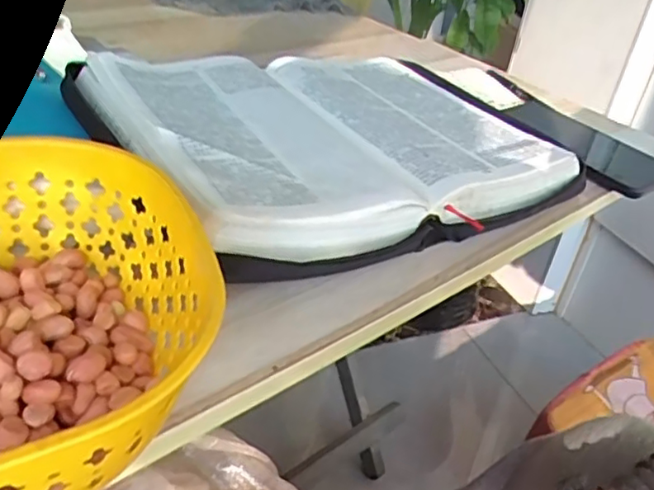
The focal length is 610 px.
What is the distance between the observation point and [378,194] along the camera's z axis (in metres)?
0.381

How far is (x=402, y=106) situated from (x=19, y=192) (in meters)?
0.325

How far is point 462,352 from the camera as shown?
1068 millimetres

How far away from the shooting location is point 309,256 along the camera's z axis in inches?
14.14

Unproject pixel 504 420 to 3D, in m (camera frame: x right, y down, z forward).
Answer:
(0.350, 0.345, 1.207)

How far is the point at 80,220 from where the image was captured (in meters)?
0.315

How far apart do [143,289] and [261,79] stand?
0.261 meters

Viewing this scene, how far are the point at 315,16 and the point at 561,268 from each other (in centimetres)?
61.1

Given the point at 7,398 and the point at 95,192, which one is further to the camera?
the point at 95,192

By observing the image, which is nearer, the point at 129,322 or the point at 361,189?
the point at 129,322

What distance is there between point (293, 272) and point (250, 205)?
0.149 feet

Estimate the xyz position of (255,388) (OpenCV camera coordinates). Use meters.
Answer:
(-0.035, 0.071, 0.304)

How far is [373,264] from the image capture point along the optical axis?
382 millimetres

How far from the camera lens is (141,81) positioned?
455 millimetres

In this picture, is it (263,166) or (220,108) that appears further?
(220,108)

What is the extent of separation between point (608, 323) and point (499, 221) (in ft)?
2.834

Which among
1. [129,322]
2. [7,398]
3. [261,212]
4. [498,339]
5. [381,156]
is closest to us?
[7,398]

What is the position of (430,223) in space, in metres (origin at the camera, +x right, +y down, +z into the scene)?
(0.069, -0.015, 0.410)

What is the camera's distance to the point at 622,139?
56.9 cm

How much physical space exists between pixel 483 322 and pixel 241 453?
2.562ft

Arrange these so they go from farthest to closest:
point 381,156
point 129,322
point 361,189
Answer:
point 381,156 → point 361,189 → point 129,322

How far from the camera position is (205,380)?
0.296m

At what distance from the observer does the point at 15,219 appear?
0.309m
